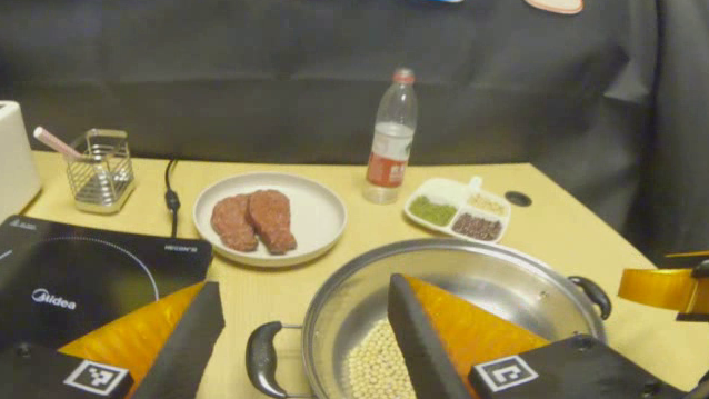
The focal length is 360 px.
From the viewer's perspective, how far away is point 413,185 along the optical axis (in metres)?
0.660

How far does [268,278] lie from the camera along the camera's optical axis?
410 millimetres

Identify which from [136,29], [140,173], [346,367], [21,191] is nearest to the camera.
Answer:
[346,367]

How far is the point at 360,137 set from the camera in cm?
67.9

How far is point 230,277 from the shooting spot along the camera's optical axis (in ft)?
1.302

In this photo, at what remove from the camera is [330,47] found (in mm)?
552

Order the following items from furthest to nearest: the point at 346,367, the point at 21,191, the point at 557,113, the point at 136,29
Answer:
the point at 557,113
the point at 136,29
the point at 21,191
the point at 346,367

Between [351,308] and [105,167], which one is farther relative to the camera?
[105,167]

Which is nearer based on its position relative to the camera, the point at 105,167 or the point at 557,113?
the point at 105,167

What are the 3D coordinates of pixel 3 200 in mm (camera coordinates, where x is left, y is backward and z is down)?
(503, -333, 40)

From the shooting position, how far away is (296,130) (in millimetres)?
643

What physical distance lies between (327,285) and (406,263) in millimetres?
97

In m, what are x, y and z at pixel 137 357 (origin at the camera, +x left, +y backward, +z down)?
(0.065, -0.089, 0.063)

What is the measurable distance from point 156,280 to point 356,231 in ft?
0.956

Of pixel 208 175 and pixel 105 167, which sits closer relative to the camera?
pixel 105 167

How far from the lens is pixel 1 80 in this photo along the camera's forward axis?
1.328 feet

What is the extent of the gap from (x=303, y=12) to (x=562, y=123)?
0.670m

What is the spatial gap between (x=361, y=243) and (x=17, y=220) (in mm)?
469

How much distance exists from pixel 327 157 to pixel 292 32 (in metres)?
0.282

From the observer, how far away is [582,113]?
0.747 metres

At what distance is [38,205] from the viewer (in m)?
0.414

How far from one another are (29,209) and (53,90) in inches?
10.86

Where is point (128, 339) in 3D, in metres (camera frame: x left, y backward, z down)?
(0.073, -0.097, 0.061)
